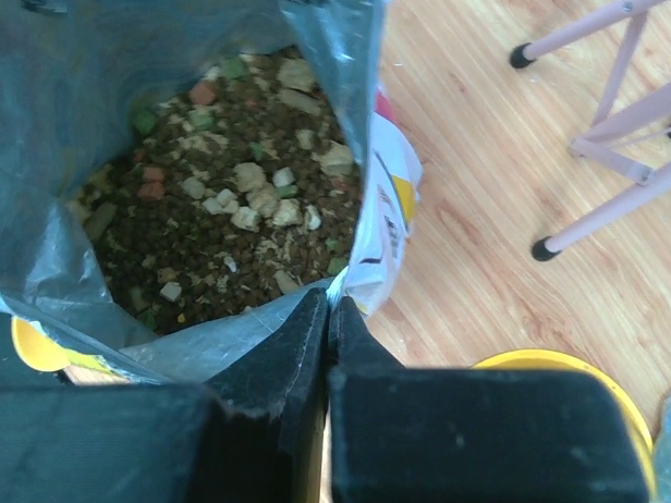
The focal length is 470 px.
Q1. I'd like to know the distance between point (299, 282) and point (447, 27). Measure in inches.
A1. Roughly 11.3 inches

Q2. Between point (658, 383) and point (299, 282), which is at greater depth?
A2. Point (658, 383)

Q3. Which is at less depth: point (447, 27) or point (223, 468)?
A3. Point (223, 468)

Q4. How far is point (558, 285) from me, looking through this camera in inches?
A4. Roughly 16.5 inches

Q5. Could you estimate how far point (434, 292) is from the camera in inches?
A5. Roughly 16.6 inches

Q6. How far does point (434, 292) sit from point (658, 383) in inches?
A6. Roughly 8.7 inches

